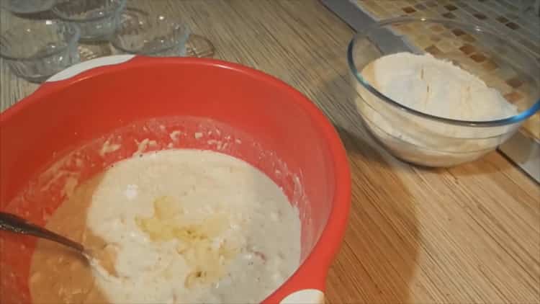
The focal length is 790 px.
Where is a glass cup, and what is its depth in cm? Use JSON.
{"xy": [151, 35], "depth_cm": 97.1}
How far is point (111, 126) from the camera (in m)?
0.795
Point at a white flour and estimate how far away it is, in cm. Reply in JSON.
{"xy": [433, 100], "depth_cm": 80.1}
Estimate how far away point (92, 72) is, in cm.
74.7
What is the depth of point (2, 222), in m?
0.675
